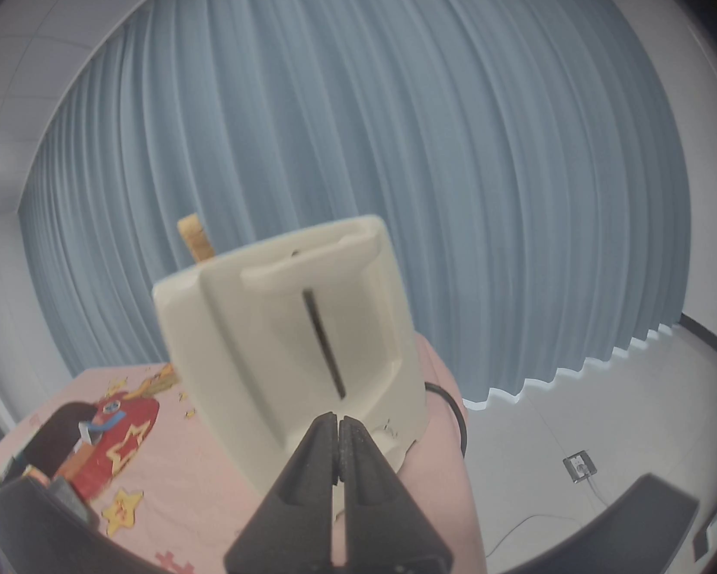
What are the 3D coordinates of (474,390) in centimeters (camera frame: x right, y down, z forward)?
(54.6, 47.0, 92.8)

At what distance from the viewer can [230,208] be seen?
746 mm

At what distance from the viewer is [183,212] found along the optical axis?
791 mm

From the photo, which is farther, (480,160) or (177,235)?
(177,235)

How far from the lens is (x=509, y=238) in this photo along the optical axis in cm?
72.3

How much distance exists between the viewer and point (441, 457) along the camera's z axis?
0.129 metres

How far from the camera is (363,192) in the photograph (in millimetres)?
710

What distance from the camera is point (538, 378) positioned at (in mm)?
854

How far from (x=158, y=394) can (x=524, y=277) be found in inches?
43.51

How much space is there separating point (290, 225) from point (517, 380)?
1.170 metres

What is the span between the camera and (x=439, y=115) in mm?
623

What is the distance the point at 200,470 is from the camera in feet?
0.448

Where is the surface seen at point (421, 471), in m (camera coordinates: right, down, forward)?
(0.045, 0.124, 0.122)

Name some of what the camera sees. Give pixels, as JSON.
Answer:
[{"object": "bread", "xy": [195, 236]}]

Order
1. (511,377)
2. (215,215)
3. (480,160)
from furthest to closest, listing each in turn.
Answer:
(511,377), (215,215), (480,160)

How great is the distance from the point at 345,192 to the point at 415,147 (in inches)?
10.93

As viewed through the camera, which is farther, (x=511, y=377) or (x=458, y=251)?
(x=511, y=377)

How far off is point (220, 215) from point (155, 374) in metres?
0.629
